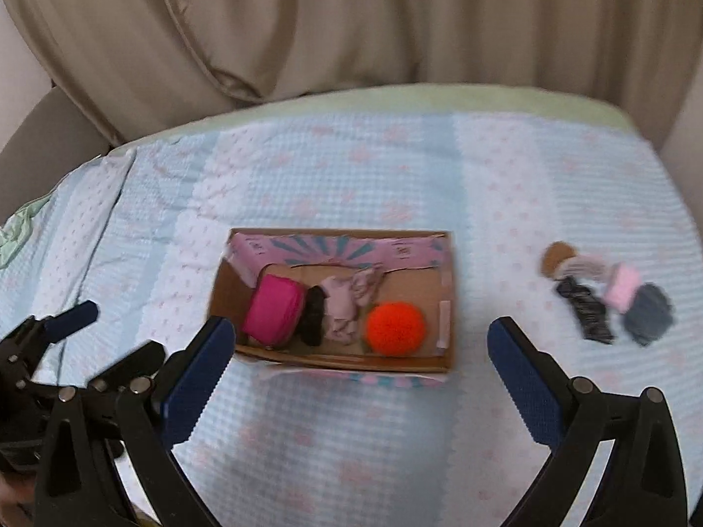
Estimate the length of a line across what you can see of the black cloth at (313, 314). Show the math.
Actual span ≈ 8.2 cm
Endpoints: (305, 344), (322, 288)
Apparent span = √((322 - 305)² + (344 - 288)²) = 59 px
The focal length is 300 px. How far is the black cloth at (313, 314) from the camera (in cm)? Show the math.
Depth = focal length × actual span / apparent span = 300 × 8.2 / 59 = 41.7 cm
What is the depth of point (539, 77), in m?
0.602
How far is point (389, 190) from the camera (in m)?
0.506
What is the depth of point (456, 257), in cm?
42.3
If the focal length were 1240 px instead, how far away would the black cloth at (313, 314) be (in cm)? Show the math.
Depth = focal length × actual span / apparent span = 1240 × 8.2 / 59 = 172.3 cm
